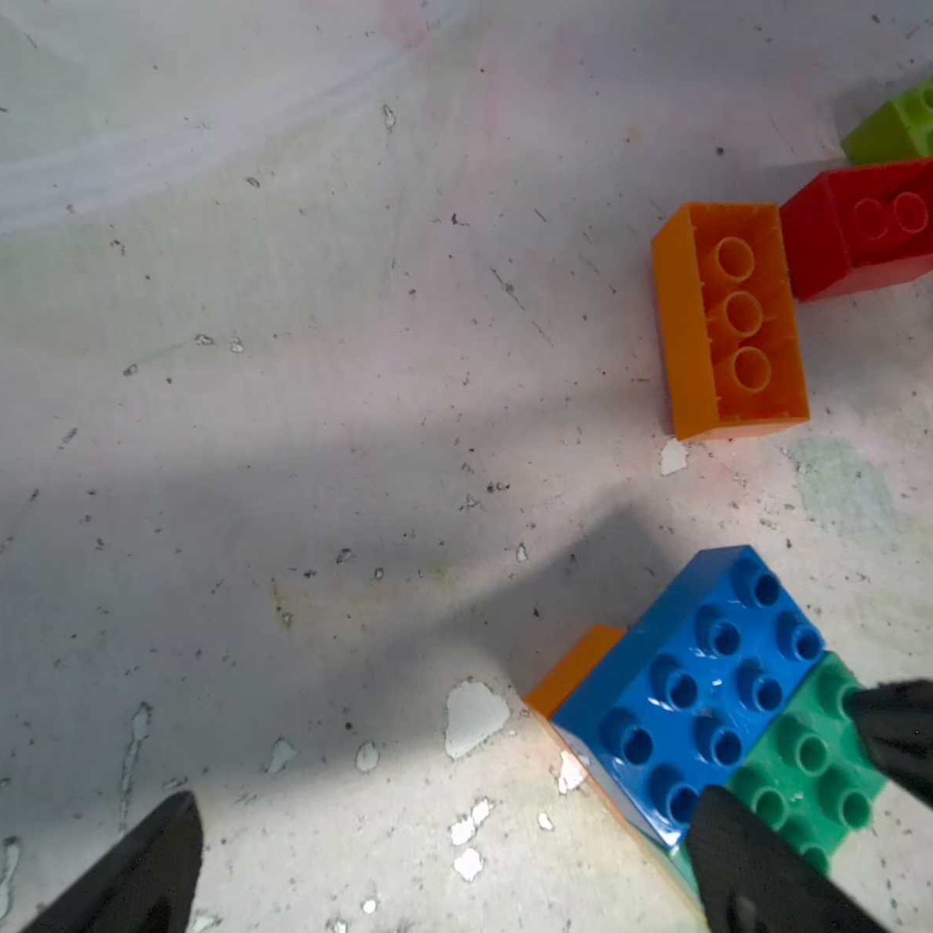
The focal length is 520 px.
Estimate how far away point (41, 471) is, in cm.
13.9
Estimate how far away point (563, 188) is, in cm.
17.2
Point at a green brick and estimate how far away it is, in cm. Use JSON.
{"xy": [808, 782], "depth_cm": 12.2}
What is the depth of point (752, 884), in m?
0.07
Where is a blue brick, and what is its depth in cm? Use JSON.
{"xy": [673, 707], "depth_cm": 11.5}
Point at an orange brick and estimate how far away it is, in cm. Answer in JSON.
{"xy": [735, 374], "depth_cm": 15.8}
